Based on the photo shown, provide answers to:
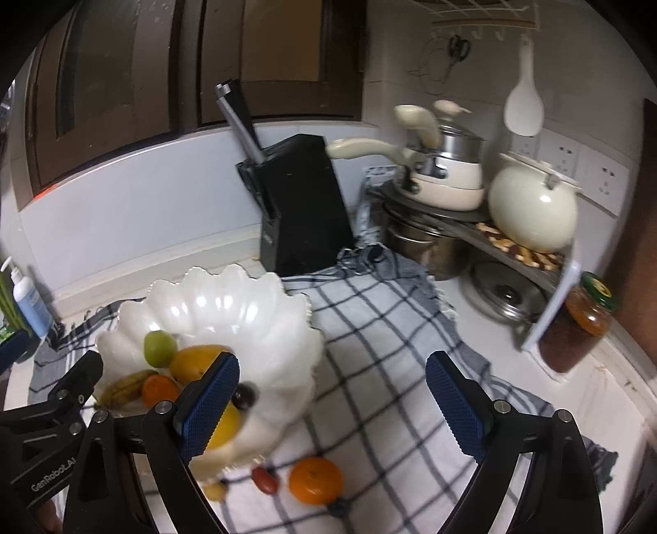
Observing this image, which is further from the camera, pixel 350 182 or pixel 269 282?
pixel 350 182

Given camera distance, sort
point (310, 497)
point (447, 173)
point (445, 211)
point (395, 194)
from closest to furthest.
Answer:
point (310, 497) < point (447, 173) < point (445, 211) < point (395, 194)

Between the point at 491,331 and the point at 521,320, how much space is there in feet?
0.189

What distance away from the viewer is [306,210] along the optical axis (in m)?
0.370

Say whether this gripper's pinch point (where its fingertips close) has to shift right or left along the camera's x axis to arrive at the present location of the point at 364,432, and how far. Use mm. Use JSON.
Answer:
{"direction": "right", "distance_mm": 32}

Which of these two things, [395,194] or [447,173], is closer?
[447,173]

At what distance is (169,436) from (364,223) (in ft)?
1.653

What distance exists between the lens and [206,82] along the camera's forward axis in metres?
0.311

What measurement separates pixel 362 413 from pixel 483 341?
22.1 cm

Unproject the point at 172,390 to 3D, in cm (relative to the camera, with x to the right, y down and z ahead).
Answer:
(-16.9, 11.5, 21.2)

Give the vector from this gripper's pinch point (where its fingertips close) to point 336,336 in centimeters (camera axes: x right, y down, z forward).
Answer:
(0.6, 3.7, 20.8)

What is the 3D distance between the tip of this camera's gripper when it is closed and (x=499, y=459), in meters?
0.097

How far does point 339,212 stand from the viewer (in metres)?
0.404

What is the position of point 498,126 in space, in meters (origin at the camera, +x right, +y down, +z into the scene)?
(0.331, -0.309, 0.350)

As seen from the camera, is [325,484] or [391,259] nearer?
[325,484]

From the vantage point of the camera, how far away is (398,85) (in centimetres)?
41.4

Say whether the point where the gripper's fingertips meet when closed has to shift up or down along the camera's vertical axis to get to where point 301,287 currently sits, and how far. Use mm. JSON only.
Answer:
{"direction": "up", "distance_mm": 28}

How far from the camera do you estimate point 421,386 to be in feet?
0.885

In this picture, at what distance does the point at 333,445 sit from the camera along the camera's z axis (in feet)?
0.708

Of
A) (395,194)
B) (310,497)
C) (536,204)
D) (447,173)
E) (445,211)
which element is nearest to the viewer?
(310,497)

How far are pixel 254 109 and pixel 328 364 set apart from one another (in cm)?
47.0

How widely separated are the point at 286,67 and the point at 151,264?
18.62 inches

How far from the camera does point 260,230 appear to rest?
17.17 inches

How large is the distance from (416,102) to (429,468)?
639 millimetres

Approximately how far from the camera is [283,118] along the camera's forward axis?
1.414 feet

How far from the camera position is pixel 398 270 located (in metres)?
0.416

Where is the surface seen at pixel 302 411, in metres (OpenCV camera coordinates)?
(-0.023, 0.104, 0.183)
